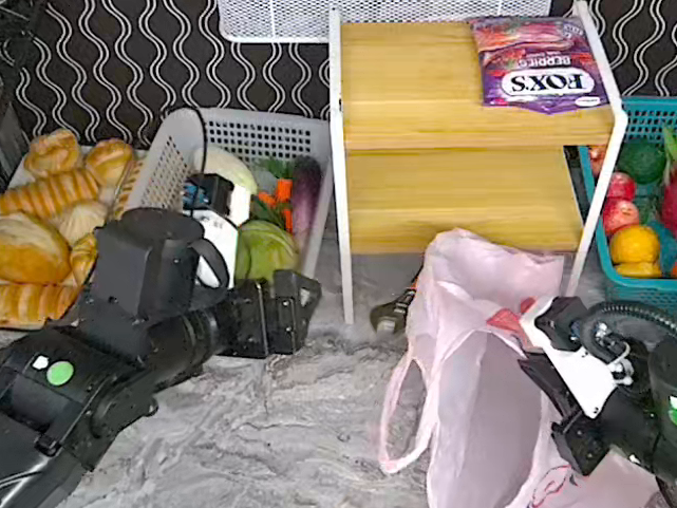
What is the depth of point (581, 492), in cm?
77.5
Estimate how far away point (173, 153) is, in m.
1.14
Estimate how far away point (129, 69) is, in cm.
114.1
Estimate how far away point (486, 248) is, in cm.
85.6
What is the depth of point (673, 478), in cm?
54.4
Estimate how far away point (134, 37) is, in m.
1.10
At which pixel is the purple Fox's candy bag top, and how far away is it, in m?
(537, 64), 0.820 m
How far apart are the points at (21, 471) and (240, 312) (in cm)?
21.5
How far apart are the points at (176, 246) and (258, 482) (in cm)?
47.8
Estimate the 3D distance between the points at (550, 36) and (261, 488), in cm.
59.9
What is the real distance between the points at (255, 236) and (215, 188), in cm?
41.4
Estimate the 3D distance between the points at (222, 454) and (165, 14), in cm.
59.0
